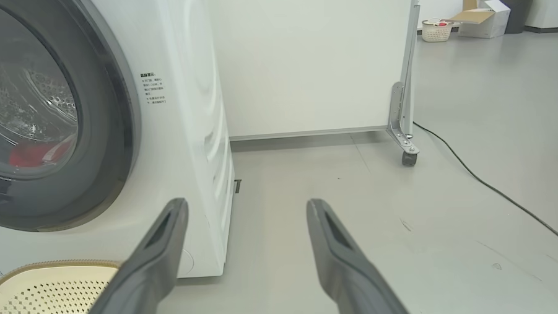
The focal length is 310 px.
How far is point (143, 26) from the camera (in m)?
0.36
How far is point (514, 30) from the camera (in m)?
2.08
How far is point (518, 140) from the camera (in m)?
0.95
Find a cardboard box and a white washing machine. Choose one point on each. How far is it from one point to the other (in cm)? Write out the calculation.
Cardboard box: pixel (484, 21), depth ≈ 205.5 cm
White washing machine: pixel (49, 166), depth ≈ 49.3 cm
Gap in the image plane ≈ 230.5 cm
Depth gap = 205.5 − 49.3 = 156.2 cm
Distance = √(gap in the image plane² + depth gap²) = √(230.5² + 156.2²) = 278.4 cm
